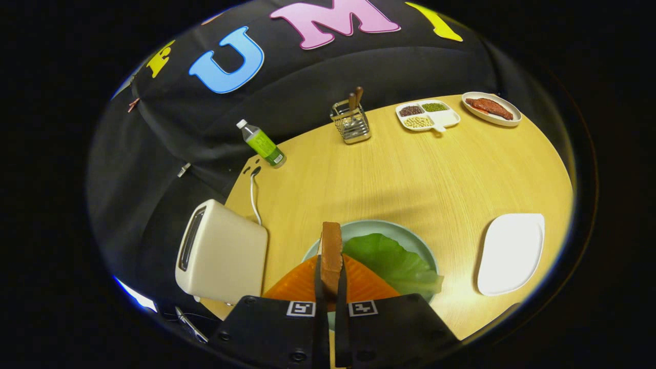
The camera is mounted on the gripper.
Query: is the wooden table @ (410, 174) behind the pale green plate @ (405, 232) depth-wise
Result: yep
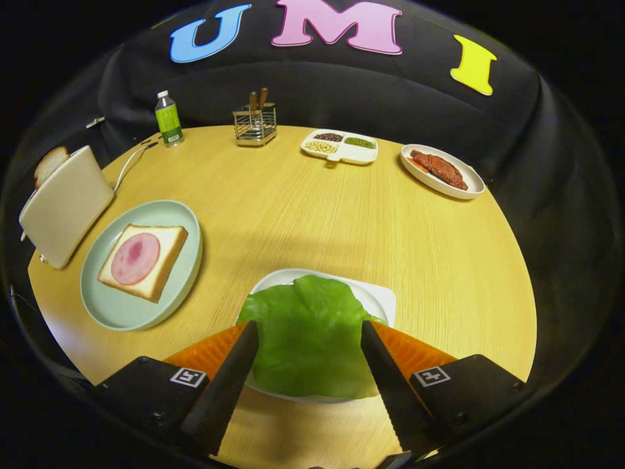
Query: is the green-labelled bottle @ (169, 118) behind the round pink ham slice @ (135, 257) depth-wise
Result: yep
